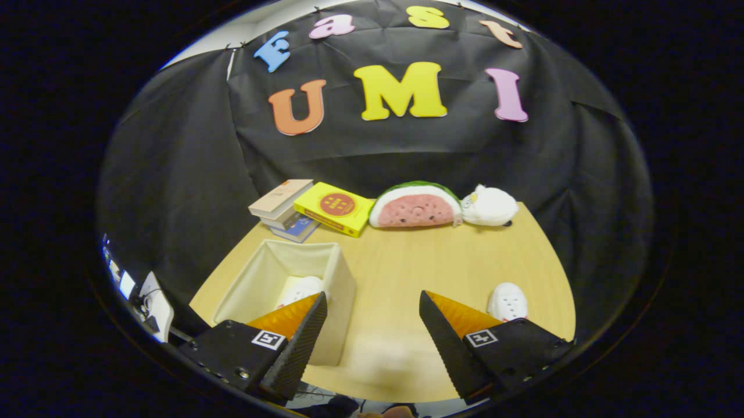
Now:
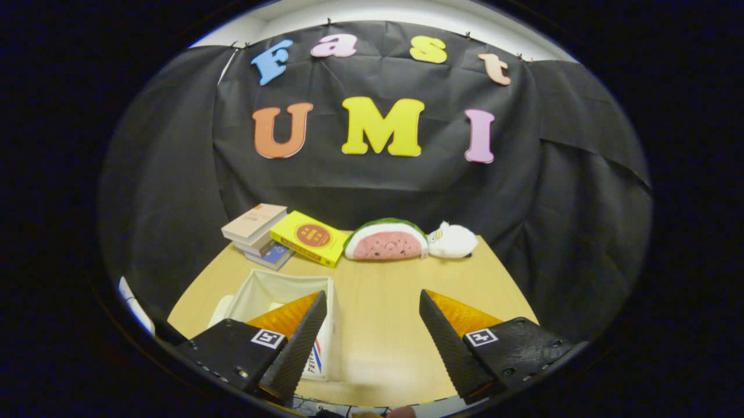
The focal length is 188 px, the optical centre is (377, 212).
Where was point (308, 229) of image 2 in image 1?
[332, 198]
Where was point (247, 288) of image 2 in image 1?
[256, 261]
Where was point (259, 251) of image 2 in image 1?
[283, 224]
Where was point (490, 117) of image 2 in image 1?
[514, 76]
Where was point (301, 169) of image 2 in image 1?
[324, 142]
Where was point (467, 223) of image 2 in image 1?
[507, 186]
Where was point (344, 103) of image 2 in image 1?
[356, 73]
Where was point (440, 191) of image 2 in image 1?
[474, 153]
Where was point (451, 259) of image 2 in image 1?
[488, 227]
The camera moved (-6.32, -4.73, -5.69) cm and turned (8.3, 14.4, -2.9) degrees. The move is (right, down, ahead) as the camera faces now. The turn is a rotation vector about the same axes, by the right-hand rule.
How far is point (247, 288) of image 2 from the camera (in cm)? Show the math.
Same point in image 1: (256, 261)
Lens distortion: too large to triangulate
Depth ≈ 30.2 cm
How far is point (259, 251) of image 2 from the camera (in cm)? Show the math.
Same point in image 1: (283, 224)
Lens distortion: too large to triangulate
Depth ≈ 54.4 cm
